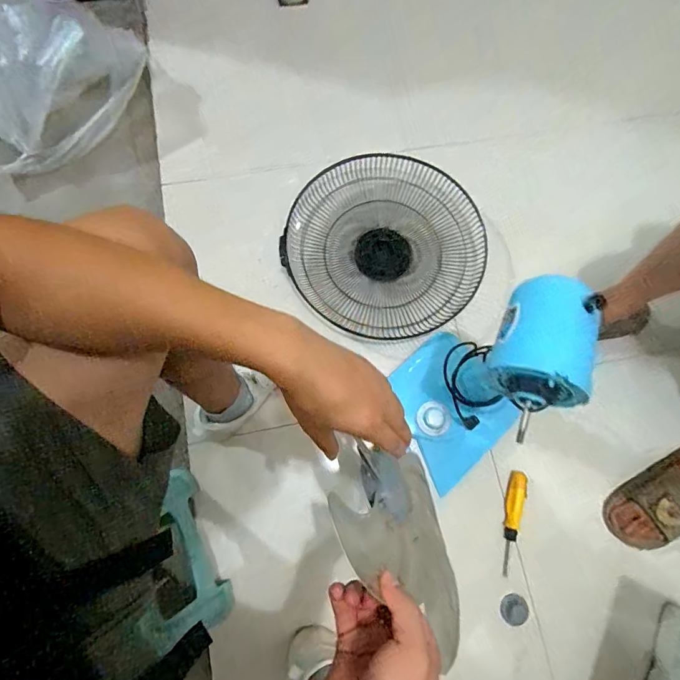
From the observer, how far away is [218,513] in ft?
2.58

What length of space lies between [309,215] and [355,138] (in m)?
0.35

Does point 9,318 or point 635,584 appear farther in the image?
point 635,584

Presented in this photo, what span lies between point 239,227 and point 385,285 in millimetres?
395

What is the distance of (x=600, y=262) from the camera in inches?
40.07

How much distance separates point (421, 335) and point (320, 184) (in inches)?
16.47

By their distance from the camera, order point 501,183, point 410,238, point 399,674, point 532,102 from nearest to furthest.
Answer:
point 399,674
point 410,238
point 532,102
point 501,183

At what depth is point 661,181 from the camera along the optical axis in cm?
102.7

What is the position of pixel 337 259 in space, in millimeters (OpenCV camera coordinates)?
(-5, -183, 929)

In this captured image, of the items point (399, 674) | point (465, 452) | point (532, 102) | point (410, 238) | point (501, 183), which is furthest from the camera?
point (501, 183)

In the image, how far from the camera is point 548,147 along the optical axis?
1075 mm

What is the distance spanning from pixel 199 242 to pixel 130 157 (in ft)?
0.80

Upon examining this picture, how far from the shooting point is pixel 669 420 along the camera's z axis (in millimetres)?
886

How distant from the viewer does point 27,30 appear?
2.774 ft

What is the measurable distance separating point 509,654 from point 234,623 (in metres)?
0.51

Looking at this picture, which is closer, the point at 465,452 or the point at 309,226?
the point at 465,452

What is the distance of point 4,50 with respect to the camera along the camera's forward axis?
2.850 ft

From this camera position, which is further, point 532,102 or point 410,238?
point 532,102

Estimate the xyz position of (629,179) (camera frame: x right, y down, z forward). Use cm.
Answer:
(74.0, -41.0, 104.8)

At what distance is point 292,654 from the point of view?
28.02 inches

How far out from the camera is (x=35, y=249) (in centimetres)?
29.5

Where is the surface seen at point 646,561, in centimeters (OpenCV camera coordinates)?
(61.0, 44.1, 81.6)

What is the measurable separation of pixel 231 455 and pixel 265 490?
0.09 meters
